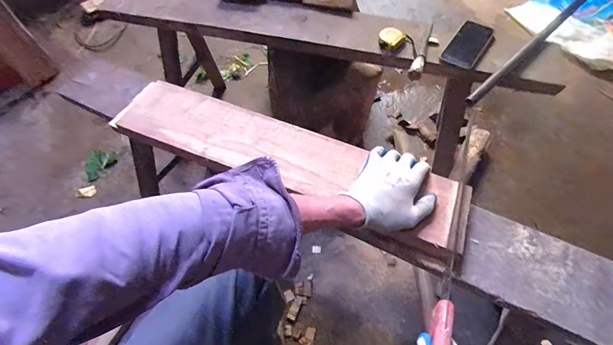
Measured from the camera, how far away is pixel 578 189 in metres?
1.089

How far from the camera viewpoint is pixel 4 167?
1330 millimetres

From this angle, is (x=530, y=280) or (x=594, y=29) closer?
(x=530, y=280)

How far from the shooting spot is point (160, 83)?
710mm

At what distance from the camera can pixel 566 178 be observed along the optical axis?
3.673 ft

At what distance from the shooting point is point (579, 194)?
1.078 m

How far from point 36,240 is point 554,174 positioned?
1403mm

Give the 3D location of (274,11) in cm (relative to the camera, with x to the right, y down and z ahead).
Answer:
(-8.8, -44.5, 88.0)

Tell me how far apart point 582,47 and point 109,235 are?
1.778 m

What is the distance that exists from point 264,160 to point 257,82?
105.9cm

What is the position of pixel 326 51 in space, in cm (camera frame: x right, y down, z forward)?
(5.3, -31.5, 82.7)

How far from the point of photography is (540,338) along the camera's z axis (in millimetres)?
822

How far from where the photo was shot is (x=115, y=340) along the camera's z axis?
0.452 m

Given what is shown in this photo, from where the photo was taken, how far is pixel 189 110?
637 mm

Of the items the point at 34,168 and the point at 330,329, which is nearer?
the point at 330,329

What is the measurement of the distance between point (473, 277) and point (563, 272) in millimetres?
129

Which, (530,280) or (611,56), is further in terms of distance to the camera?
(611,56)

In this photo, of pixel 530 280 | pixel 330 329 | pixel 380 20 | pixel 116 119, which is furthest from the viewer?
pixel 330 329

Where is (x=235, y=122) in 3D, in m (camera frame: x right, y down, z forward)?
(-0.134, -0.095, 0.610)

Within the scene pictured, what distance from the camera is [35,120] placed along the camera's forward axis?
1.340 m

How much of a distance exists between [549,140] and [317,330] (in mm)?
1100

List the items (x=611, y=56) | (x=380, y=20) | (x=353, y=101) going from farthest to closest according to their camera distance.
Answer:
1. (x=611, y=56)
2. (x=353, y=101)
3. (x=380, y=20)

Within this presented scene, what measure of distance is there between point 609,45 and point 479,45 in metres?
1.015
